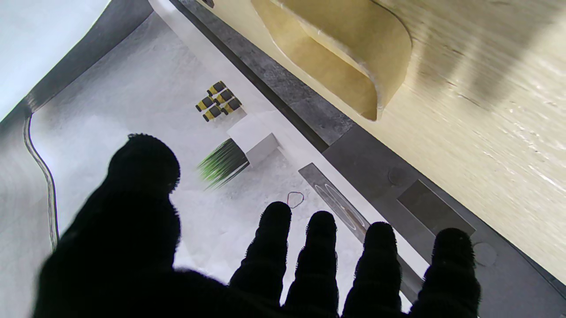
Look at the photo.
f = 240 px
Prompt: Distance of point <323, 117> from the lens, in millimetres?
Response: 537

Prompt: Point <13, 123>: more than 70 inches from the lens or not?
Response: no

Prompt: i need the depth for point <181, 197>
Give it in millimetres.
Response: 553

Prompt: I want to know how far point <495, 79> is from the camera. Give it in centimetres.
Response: 13.7

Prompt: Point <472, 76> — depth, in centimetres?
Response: 14.8

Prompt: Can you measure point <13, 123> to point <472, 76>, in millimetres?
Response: 1247

